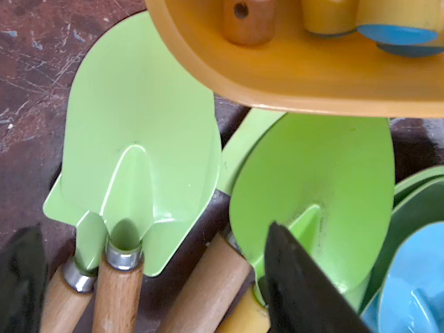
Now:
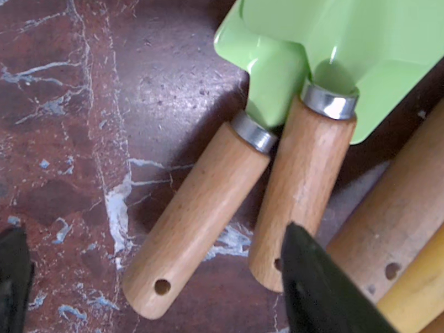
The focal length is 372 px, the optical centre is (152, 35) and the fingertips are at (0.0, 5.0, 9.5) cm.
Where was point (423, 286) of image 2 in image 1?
out of view
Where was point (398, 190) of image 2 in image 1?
[179, 315]
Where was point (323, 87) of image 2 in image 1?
[116, 246]
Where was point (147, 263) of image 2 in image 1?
out of view
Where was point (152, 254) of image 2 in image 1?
out of view
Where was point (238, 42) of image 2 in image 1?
[60, 209]
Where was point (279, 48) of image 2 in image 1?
[91, 212]
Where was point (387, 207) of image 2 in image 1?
[171, 328]
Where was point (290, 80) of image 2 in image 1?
[100, 236]
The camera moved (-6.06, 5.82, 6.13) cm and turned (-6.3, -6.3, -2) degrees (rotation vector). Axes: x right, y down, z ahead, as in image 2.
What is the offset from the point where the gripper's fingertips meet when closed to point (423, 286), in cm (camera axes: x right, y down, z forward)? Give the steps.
In image 1: out of view, so can't triangulate
Depth by eye ≈ 14.4 cm
Right of the camera ≈ 10.5 cm
Down from the camera ≈ 9.2 cm
From the fingertips = (right, down, depth) − fingertips = (10.5, 9.2, 14.4) − (0.0, 5.0, 9.5) = (10.5, 4.2, 4.9) cm
Between the fingers? no
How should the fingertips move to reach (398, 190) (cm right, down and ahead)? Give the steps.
In image 1: (179, 315)
Lens distortion: small
Corrected for the turn = (179, 315) rotated by (6.3, 6.3, 2) degrees = (209, 260)
Parallax in x = 209 − 398 = -189 px
Pixels from centre = 209 − 152 = 57 px
Depth = (focal length × move right − pixels from centre × move ahead) / parallax = (372 × (-6.06) − 57 × 6.13) / (-189) = (-2254.32 − 349.41) / (-189) = -2603.73 / (-189) = 13.8 cm
Right of the camera ≈ 9.2 cm
Down from the camera ≈ 5.4 cm
From the fingertips = (right, down, depth) − fingertips = (9.2, 5.4, 13.8) − (0.0, 5.0, 9.5) = (9.2, 0.4, 4.3) cm
Between the fingers? no
